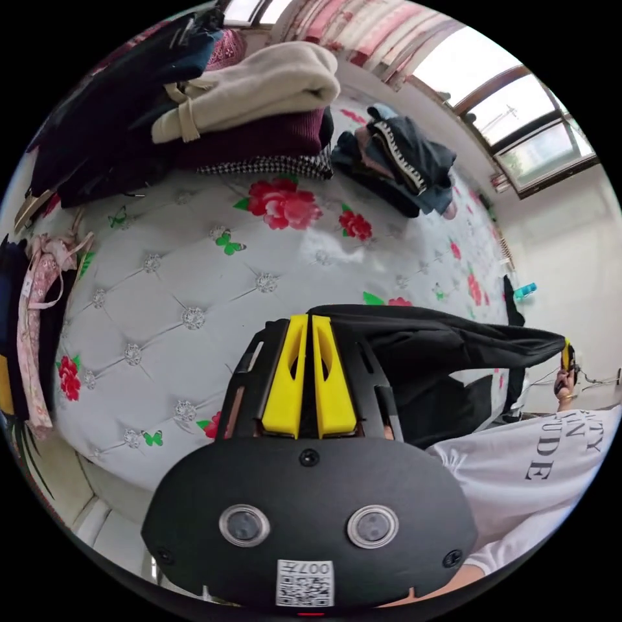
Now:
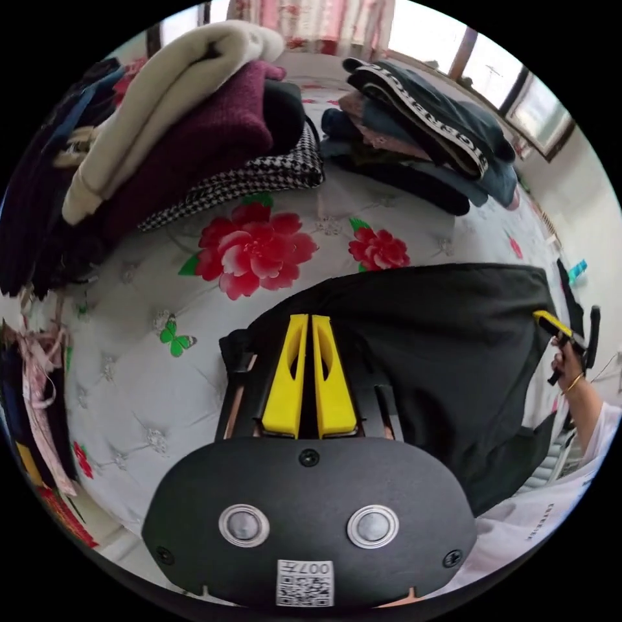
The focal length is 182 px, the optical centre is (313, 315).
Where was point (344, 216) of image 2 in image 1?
[338, 201]
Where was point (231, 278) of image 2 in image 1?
[271, 217]
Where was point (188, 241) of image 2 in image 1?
[240, 189]
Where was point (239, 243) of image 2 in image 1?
[277, 199]
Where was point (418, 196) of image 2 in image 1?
[386, 200]
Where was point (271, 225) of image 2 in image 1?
[297, 195]
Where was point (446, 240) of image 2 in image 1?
[397, 229]
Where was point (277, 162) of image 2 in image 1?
[312, 160]
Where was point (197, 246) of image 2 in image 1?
[247, 193]
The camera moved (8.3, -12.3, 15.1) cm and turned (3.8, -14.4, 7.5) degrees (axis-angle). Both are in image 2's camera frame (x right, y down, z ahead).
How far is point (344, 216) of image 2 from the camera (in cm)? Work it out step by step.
Match in image 1: (338, 201)
Lens distortion: too large to triangulate
Depth by eye ≈ 25.4 cm
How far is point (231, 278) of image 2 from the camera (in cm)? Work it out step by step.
Match in image 1: (271, 217)
Lens distortion: too large to triangulate
Depth by eye ≈ 21.3 cm
